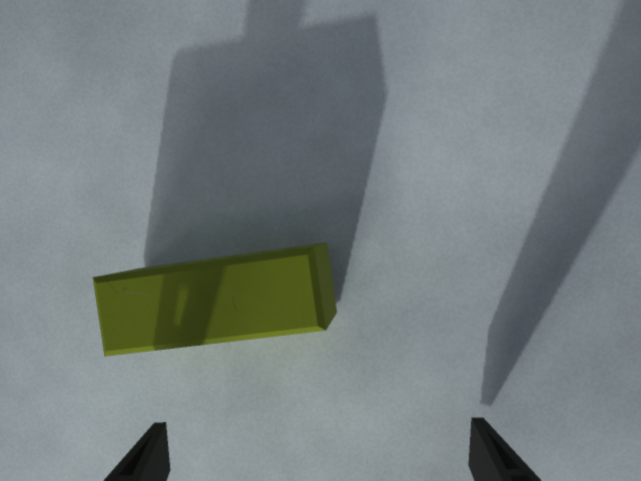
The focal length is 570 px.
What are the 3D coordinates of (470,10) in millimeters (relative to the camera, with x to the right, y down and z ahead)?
(36, -55, 138)

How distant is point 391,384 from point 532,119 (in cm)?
7.3

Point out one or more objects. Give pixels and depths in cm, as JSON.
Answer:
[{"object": "block", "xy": [216, 300], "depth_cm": 12.2}]

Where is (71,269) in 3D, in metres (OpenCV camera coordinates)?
(-0.067, 0.008, 0.154)

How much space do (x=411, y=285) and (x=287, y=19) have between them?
2.88 inches

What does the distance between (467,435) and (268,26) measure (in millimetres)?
113

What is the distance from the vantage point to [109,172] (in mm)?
151

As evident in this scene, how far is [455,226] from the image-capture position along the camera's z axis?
140 mm

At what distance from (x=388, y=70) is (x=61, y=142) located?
8.8 centimetres

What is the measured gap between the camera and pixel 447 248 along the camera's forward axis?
14.1 cm

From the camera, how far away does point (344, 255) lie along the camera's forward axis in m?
0.14

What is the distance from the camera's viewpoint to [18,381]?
0.515 feet

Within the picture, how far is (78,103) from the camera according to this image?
152 millimetres

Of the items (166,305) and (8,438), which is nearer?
(166,305)

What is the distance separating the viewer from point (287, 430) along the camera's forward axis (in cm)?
14.8

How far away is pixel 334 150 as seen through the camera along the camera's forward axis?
0.14 meters

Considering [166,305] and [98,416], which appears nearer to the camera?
[166,305]
